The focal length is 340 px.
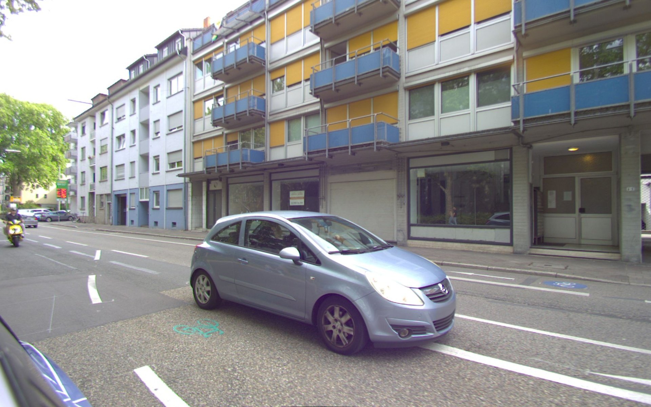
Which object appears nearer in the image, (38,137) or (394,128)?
(394,128)

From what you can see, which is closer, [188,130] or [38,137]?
[188,130]

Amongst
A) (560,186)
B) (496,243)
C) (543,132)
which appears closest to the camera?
(543,132)

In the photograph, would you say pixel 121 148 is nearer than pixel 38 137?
Yes

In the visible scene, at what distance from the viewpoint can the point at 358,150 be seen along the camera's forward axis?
12.8m

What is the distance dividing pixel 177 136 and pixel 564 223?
926 inches

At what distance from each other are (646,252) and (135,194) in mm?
32437

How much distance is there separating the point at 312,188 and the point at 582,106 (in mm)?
19827

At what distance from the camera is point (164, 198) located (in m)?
26.0

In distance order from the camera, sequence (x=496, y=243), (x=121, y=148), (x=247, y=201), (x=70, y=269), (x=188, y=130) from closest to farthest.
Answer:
(x=70, y=269) → (x=496, y=243) → (x=247, y=201) → (x=188, y=130) → (x=121, y=148)

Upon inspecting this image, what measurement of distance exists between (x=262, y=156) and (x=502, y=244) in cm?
1214

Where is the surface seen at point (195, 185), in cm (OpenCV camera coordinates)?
(-871, -117, 2364)

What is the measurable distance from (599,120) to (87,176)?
4510 centimetres

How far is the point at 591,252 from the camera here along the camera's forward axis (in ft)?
31.3

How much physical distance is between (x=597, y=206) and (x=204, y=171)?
20.5 m

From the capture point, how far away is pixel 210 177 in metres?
21.8

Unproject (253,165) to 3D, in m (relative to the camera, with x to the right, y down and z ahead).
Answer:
(-3.45, -1.84, 17.42)

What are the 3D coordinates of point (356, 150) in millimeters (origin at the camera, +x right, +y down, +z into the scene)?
(1347, -1912, 12701)

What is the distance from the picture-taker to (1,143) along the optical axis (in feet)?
254

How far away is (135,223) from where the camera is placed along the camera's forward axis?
29.6m

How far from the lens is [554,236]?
1191 cm

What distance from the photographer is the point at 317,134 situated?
14022mm

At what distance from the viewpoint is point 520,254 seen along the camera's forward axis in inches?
403
